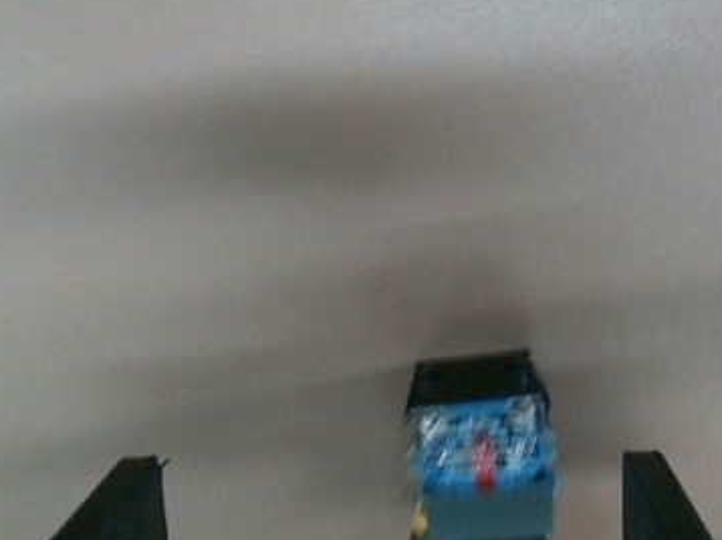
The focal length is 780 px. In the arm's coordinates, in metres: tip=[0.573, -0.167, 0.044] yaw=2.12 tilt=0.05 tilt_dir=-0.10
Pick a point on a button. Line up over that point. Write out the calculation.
Button: at (487, 472)
Spot straight below the gripper: (404, 398)
Offset right in the image ≈ 0.020 m
Offset up in the image ≈ -0.013 m
Image right, in the arm's axes = (cos(yaw), sin(yaw)) = (cos(2.12), sin(2.12)) = (-0.522, 0.853)
Image up, in the arm's axes = (-sin(yaw), cos(yaw)) = (-0.853, -0.522)
Move = offset right × image right + offset up × image up = 0.020 × (-0.522, 0.853) + (-0.013) × (-0.853, -0.522) = (0.001, 0.024) m
Target = tip + move = (0.573, -0.167) + (0.001, 0.024) = (0.574, -0.143) m
Length of the move = √(0.001² + 0.024²) = 0.024 m
Lined up already (within 0.02 m)? 0.024 ≥ 0.02, so no
